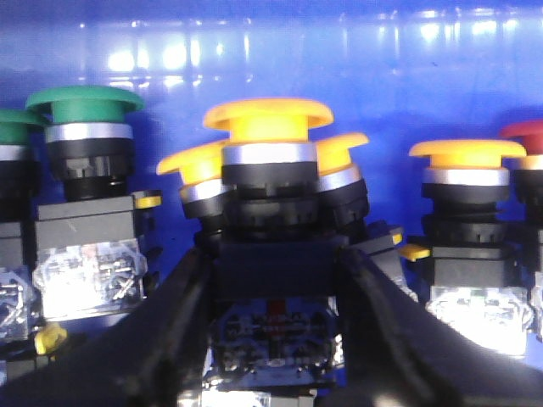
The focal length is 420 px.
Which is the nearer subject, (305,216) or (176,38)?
(305,216)

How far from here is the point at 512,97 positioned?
0.564ft

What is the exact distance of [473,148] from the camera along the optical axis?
0.456ft

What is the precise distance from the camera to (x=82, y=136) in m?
0.136

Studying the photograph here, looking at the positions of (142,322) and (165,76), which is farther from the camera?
(165,76)

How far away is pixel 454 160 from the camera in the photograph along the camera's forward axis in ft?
0.477

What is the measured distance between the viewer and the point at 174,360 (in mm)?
73

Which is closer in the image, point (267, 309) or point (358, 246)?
point (267, 309)

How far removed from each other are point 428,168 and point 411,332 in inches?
3.70

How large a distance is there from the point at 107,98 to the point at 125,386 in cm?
10.2

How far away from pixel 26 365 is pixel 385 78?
0.541 feet

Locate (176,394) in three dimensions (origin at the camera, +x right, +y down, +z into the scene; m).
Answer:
(-0.017, 0.037, 0.075)

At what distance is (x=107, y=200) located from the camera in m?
0.138

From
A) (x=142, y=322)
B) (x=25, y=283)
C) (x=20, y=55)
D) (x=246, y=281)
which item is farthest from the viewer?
(x=20, y=55)

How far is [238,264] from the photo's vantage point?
0.112 meters

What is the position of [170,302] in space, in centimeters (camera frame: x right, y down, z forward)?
(-2.0, 2.3, 8.4)

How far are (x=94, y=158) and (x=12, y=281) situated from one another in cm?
4.7

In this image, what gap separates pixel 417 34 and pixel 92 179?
137mm

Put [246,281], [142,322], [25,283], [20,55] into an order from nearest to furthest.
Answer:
[142,322] → [246,281] → [25,283] → [20,55]

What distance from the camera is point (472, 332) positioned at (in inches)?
5.58

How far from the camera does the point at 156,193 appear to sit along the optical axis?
0.146m

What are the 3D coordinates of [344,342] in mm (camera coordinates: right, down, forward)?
(18, 40, 107)

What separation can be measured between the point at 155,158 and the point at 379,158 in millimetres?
91
